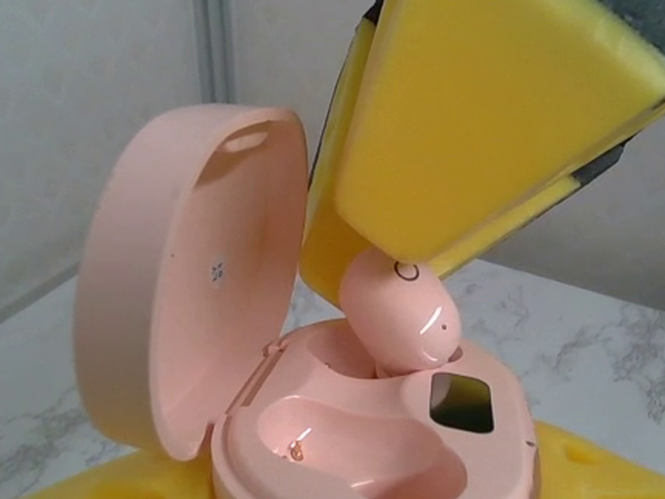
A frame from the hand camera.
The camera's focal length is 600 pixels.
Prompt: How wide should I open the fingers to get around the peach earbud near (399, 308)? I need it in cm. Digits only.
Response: 1.4

